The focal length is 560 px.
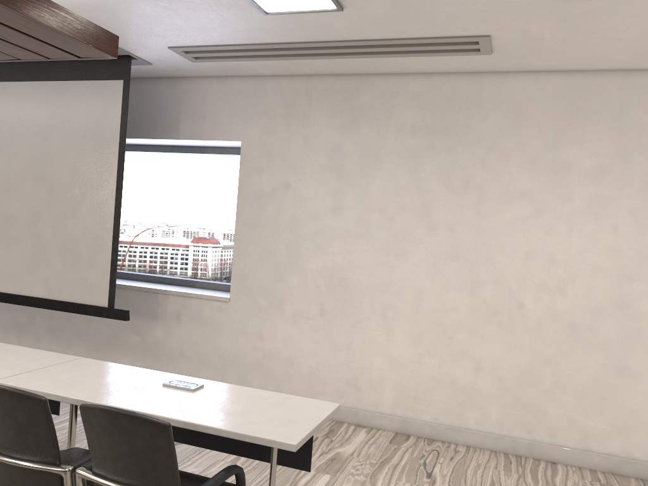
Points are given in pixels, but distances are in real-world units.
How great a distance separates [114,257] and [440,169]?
2806mm

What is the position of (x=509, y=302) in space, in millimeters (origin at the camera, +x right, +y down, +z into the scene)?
(1428, 455, 4330)

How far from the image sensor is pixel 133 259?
234 inches

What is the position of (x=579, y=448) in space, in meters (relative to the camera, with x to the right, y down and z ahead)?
(1.90, 1.52, 4.17)

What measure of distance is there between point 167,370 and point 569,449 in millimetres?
3515

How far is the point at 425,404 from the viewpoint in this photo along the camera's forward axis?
4.53 meters

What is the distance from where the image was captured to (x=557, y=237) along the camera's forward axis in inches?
166

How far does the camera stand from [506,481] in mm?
3785

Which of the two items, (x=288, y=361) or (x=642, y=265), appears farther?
(x=288, y=361)

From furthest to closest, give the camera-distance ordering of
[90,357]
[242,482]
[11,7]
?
[90,357] > [11,7] > [242,482]

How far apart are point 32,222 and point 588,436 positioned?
16.1 feet

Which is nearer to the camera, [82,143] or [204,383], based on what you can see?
[204,383]

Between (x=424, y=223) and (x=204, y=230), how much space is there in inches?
91.1

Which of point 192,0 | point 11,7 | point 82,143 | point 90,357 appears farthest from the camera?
point 90,357

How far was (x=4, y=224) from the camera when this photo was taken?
5.13 m

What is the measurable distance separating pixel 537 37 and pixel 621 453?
2992mm

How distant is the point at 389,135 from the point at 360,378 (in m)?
2.05

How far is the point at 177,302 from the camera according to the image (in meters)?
5.28

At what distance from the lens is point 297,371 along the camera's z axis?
4.89m

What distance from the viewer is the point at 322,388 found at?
190 inches

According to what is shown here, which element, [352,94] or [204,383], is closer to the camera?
[204,383]

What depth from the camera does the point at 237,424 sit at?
227 cm

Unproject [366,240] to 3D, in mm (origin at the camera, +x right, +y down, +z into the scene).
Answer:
(357, -26, 4693)
